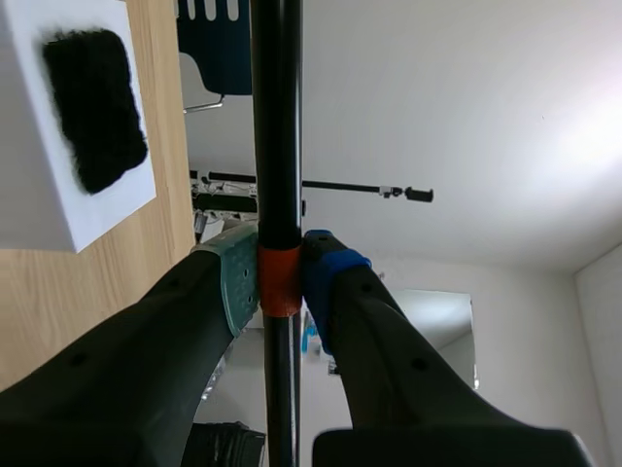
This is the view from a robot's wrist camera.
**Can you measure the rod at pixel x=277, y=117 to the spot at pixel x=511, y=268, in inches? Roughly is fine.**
They're about 116 inches apart.

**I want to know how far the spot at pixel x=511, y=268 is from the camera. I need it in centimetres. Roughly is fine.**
268 centimetres or so.

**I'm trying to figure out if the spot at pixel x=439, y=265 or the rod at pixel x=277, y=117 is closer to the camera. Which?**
The rod at pixel x=277, y=117 is the nearer one.

